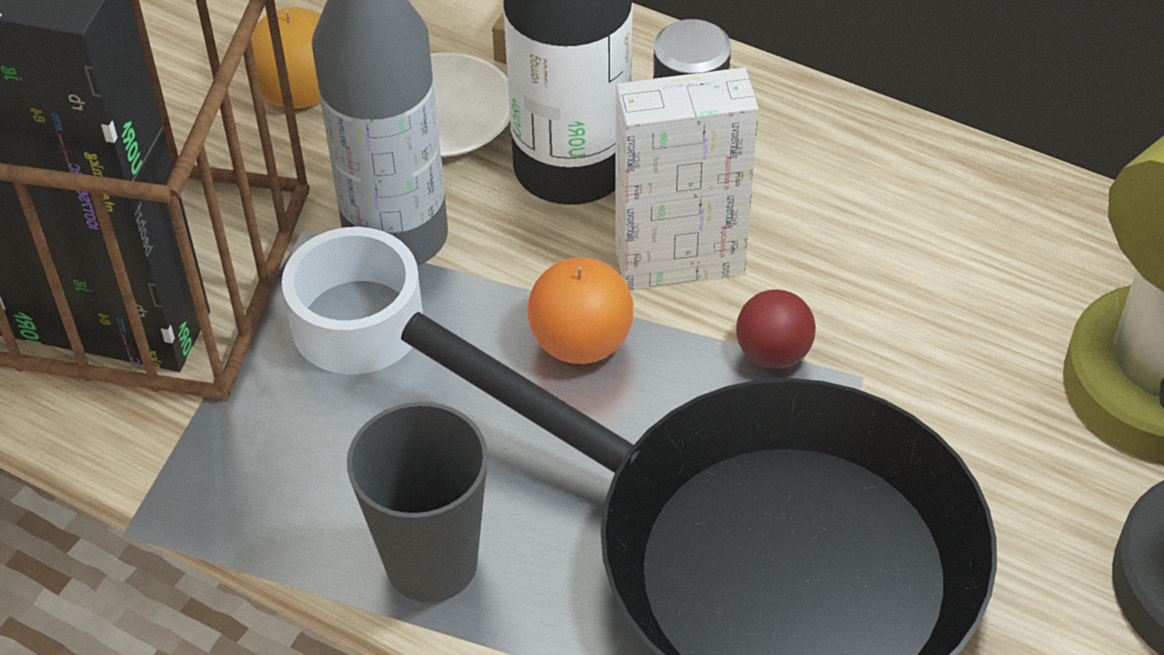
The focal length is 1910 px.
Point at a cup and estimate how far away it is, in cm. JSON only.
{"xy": [419, 478], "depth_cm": 118.3}
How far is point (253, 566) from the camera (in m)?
1.201
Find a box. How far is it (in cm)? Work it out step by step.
Pixel: (684, 176)
Edges: (616, 178), (752, 178)
Span in pixels = 752 − 616 = 136 px
Physical span ≈ 9.1 cm
Distance from the camera = focal length × physical span / span in pixels = 1910 × 9.1 / 136 = 127.8 cm
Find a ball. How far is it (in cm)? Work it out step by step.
Pixel: (776, 328)
Edges: (736, 328), (815, 328)
Span in pixels = 815 − 736 = 79 px
Physical span ≈ 5.2 cm
Distance from the camera = focal length × physical span / span in pixels = 1910 × 5.2 / 79 = 125.7 cm
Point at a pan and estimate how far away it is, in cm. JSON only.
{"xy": [773, 516], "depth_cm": 121.5}
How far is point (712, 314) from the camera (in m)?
1.327
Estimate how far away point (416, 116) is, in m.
1.253
